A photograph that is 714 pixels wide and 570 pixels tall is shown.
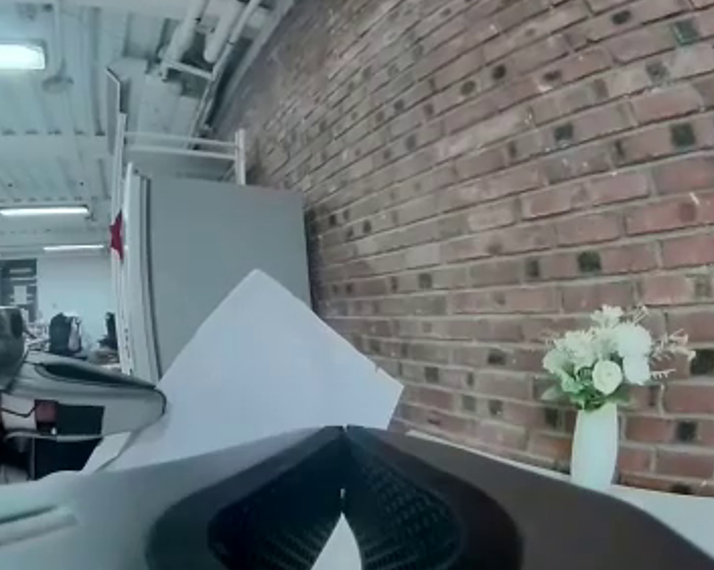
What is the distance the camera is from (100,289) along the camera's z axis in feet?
14.042

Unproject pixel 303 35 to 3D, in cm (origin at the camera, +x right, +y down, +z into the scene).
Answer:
(-22.9, -108.1, 109.7)

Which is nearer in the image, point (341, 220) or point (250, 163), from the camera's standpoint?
point (341, 220)

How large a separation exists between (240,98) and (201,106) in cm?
38.8

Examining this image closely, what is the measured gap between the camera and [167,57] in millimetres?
1361

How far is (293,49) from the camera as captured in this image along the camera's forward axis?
1.161 meters

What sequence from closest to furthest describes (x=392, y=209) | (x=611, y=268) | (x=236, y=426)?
(x=236, y=426) < (x=611, y=268) < (x=392, y=209)

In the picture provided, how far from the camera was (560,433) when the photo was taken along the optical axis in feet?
1.637

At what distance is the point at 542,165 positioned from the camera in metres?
0.505

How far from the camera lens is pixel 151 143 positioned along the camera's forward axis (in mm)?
1213

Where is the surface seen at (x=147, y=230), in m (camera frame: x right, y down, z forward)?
(-0.539, -0.141, 0.688)

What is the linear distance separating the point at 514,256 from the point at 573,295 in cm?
13.4

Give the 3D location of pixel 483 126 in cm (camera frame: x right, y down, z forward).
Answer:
(27.1, -33.8, 58.5)

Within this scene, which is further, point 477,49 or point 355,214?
point 355,214

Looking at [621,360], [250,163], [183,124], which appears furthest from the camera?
[183,124]

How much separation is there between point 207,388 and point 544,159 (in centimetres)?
63.1

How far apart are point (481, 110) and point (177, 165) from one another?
1.412 meters

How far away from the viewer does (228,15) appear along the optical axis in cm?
110.9

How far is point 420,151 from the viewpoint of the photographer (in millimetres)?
717

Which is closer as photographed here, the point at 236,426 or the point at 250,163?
the point at 236,426

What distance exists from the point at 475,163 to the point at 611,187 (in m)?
0.277

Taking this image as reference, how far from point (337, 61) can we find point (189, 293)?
91.1 cm

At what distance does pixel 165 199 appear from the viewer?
721 mm
